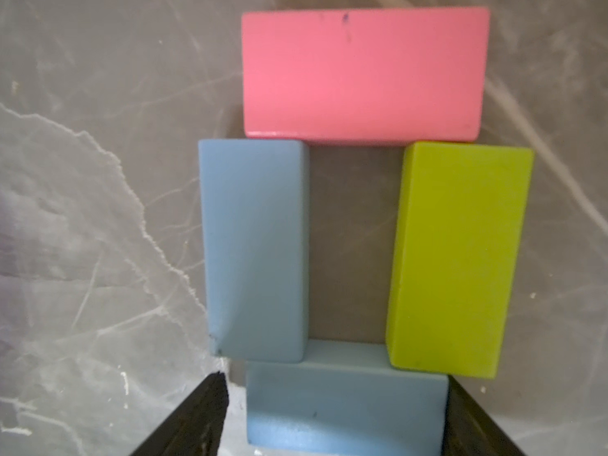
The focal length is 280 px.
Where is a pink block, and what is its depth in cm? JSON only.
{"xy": [363, 74], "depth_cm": 6.9}
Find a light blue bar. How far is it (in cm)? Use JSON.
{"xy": [346, 409], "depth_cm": 8.6}
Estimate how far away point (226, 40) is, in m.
0.084
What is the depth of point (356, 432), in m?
0.086
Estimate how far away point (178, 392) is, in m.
0.104
